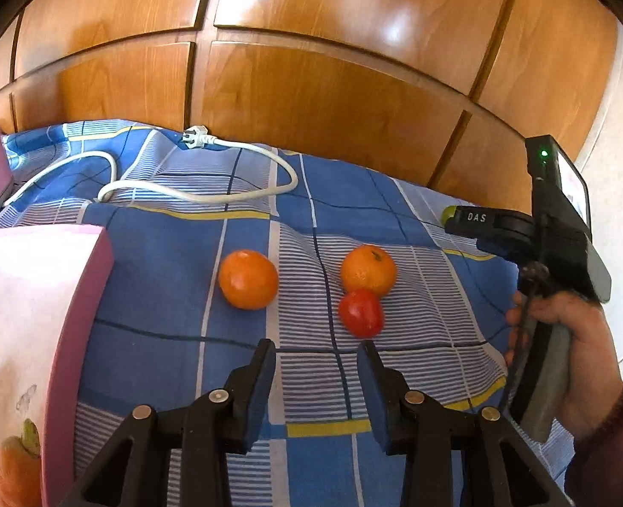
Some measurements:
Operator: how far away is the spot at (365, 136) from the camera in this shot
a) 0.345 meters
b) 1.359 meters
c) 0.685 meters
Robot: a)
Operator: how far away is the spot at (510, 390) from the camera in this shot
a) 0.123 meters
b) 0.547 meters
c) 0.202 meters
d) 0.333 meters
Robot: a)
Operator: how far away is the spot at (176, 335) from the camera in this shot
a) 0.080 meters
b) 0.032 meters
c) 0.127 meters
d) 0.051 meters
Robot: c)
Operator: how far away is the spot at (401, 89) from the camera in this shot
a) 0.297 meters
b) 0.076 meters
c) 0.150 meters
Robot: a)
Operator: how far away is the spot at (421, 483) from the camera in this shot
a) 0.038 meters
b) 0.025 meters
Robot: a)
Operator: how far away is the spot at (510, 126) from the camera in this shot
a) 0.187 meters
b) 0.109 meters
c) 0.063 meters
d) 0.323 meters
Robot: d)
